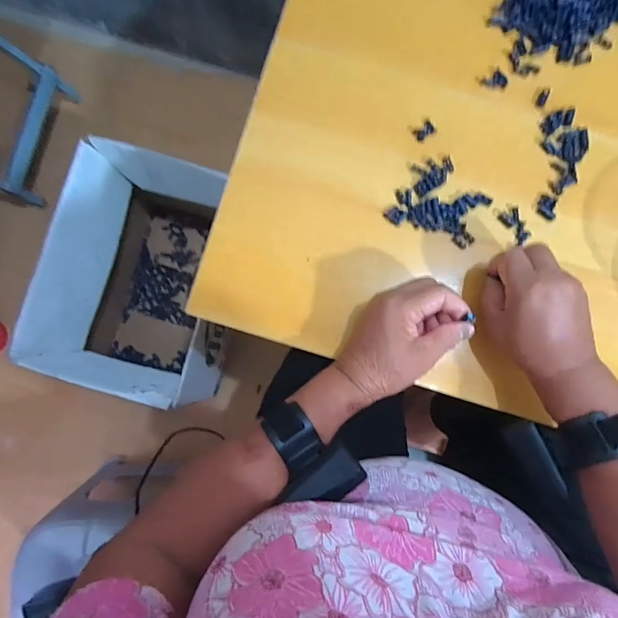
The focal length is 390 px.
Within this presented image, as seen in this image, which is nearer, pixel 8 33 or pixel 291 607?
pixel 291 607

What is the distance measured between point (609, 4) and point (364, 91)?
0.864 ft

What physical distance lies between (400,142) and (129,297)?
0.718m

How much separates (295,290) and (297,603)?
10.73 inches

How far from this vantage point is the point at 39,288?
0.653 m

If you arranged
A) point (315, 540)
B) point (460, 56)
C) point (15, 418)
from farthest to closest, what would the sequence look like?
point (15, 418) → point (460, 56) → point (315, 540)

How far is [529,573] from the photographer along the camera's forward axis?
235 millimetres

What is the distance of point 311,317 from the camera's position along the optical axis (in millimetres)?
401

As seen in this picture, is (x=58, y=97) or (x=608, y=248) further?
(x=58, y=97)

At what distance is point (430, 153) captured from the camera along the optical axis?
41.5 cm

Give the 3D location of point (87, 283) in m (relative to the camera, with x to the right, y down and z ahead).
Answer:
(-0.402, -0.042, 0.730)

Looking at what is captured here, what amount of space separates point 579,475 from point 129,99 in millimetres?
1250

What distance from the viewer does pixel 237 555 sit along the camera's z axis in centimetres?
22.8

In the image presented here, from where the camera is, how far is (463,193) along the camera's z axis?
1.327ft

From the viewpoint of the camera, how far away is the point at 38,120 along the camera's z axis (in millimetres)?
949

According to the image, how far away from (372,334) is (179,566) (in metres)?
0.224

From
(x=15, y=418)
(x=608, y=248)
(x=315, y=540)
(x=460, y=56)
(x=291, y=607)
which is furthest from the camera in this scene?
(x=15, y=418)

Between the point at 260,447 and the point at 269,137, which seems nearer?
the point at 260,447

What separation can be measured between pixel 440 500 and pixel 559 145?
37.1 cm

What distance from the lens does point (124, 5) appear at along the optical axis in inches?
36.07

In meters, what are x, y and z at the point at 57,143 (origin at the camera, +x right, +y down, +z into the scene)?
(-0.621, -0.404, 1.026)

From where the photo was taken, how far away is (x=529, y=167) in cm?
41.2

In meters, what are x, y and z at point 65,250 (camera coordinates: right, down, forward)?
(-0.410, -0.094, 0.683)
